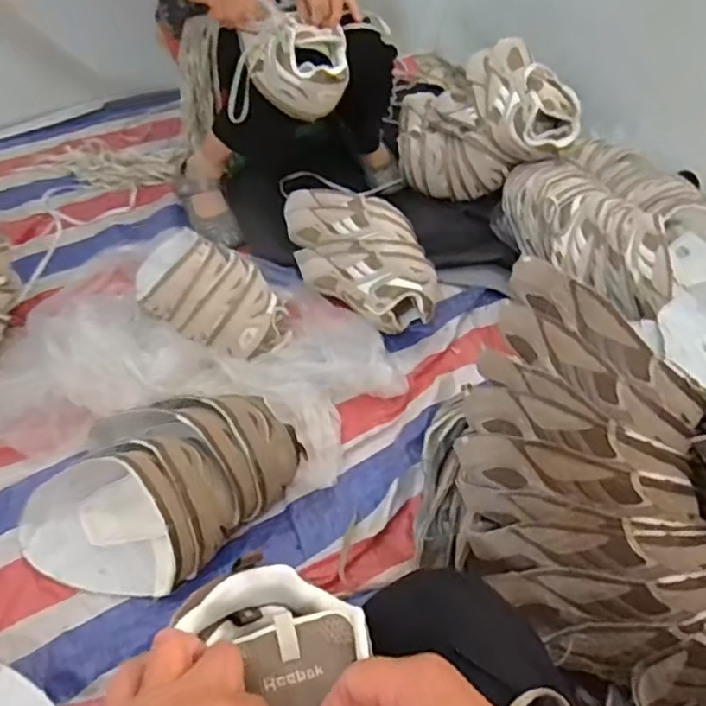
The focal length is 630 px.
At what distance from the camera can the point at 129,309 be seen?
1018mm

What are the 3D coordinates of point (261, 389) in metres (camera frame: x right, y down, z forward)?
(-0.135, 0.053, 0.926)

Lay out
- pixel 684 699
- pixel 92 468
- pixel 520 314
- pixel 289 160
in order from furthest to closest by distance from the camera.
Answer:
pixel 289 160, pixel 92 468, pixel 520 314, pixel 684 699

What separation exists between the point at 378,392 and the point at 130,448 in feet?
1.222

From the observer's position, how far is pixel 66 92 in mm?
1386

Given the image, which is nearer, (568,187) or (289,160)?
(568,187)

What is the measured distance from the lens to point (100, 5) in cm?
129.2

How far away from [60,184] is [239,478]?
85.7cm

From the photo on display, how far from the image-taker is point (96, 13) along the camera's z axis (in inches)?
51.11

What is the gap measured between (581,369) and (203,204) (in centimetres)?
82.2

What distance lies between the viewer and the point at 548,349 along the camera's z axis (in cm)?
65.7

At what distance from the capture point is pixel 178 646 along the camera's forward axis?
319 millimetres

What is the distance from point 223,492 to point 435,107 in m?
0.865

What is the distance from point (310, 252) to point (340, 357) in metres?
0.231

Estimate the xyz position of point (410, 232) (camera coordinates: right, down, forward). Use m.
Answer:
(0.095, -0.200, 1.047)

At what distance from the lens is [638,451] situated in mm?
573

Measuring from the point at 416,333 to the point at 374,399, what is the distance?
0.158 metres

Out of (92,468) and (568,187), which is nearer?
(92,468)

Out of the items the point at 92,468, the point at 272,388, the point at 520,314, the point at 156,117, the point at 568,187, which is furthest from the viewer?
the point at 156,117

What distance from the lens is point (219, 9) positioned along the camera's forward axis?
2.753ft

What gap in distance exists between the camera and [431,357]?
101.5cm

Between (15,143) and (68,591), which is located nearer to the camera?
(68,591)

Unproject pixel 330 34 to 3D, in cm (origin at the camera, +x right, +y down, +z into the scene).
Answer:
(-3.4, -47.8, 94.4)
